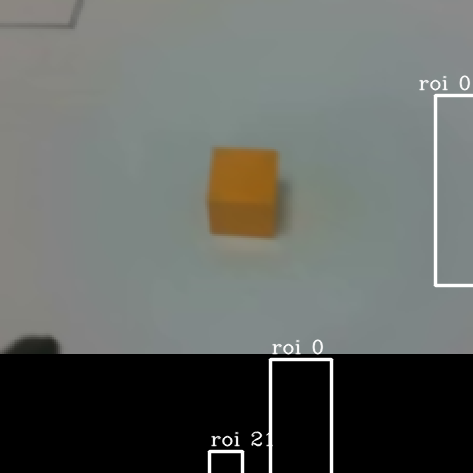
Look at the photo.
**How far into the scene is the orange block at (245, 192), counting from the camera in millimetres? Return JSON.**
{"answer_mm": 314}

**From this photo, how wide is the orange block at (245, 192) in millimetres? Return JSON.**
{"answer_mm": 41}

